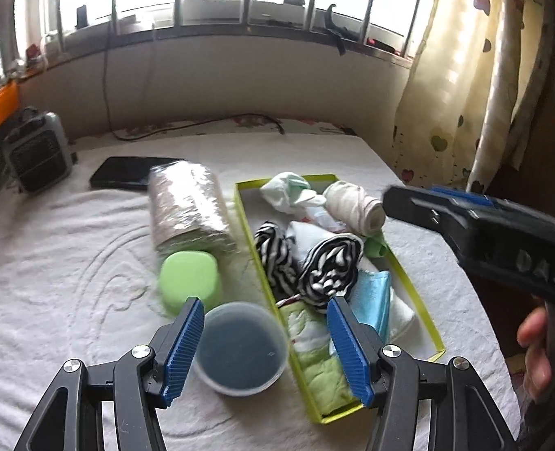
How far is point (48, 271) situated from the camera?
21.4 centimetres

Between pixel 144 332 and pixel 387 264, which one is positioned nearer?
pixel 144 332

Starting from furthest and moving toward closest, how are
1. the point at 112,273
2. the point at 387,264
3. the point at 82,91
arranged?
1. the point at 82,91
2. the point at 387,264
3. the point at 112,273

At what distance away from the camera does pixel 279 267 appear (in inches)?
9.29

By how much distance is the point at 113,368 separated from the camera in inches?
2.47

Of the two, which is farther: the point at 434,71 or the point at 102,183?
the point at 434,71

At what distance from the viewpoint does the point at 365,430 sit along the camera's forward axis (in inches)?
6.49

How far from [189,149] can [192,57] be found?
216 millimetres

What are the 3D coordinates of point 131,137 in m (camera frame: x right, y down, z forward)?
(-0.299, -0.186, 0.435)

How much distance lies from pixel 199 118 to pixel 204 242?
1.346ft

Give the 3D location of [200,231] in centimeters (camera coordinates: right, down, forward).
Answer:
(-6.8, 0.5, 21.7)

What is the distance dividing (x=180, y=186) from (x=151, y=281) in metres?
0.107

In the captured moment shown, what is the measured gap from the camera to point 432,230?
3.93 inches

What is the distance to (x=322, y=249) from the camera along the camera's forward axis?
0.217 metres

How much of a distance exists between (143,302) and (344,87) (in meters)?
0.602

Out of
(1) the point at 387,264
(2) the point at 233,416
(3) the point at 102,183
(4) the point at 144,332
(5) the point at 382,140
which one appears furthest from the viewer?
(5) the point at 382,140

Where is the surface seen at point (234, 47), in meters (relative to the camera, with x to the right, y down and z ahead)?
(-0.083, -0.375, 0.424)

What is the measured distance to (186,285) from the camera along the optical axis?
184mm

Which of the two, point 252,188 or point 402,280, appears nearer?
point 402,280

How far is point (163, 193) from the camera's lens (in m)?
0.245

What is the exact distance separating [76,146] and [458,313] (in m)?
0.760

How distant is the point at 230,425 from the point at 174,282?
13.3 cm

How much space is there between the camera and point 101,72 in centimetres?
36.3
